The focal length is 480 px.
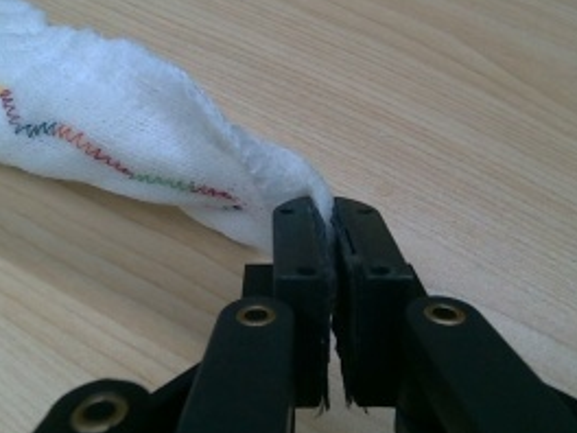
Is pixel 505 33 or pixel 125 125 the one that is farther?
pixel 505 33

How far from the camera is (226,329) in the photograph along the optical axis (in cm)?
6.6

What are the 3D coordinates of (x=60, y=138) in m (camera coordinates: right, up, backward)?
(-0.057, 0.019, -0.117)

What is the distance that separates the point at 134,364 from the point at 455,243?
4.09 inches

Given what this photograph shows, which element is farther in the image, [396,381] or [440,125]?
[440,125]

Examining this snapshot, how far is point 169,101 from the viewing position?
4.64 inches

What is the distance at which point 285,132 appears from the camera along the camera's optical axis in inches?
6.74

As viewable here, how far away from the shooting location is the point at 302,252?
0.269 feet

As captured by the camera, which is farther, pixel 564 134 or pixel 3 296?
pixel 564 134

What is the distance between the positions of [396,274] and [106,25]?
174mm

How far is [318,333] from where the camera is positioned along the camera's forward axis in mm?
75

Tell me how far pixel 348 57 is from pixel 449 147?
0.06m

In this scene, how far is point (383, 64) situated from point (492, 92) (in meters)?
0.04

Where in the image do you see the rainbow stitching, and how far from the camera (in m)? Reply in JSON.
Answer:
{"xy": [73, 138], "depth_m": 0.116}

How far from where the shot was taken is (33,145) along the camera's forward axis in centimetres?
11.8

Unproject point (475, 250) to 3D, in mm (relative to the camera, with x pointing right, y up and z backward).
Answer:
(60, -11, -153)

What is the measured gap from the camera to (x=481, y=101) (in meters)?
0.18

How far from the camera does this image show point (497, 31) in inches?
7.94
